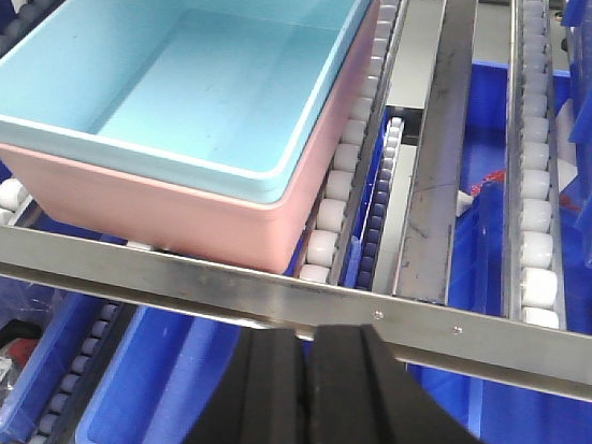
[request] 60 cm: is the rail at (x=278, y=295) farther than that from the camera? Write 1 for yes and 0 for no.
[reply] 0
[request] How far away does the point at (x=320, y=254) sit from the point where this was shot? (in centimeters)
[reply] 45.2 cm
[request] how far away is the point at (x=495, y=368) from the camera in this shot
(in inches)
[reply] 16.9 in
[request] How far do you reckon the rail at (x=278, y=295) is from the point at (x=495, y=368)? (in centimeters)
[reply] 18.4 cm
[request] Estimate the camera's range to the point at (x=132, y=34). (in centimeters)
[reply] 53.4 cm
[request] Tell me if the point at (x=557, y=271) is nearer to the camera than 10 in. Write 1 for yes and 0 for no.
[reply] 0
